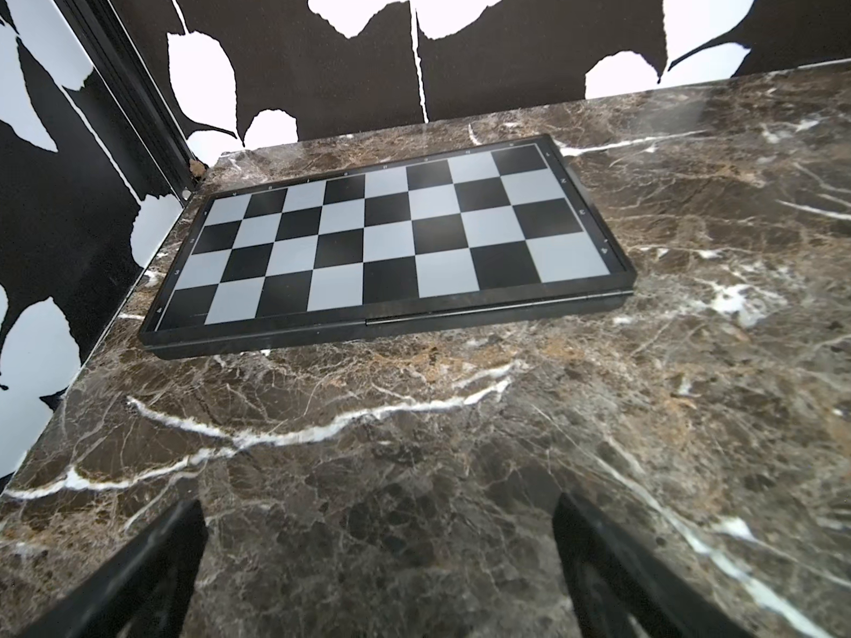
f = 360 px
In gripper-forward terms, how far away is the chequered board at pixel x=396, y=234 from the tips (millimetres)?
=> Around 162 millimetres forward.
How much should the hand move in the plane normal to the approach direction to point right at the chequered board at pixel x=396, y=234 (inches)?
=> Move the gripper 0.6 inches to the right and 0.9 inches up.
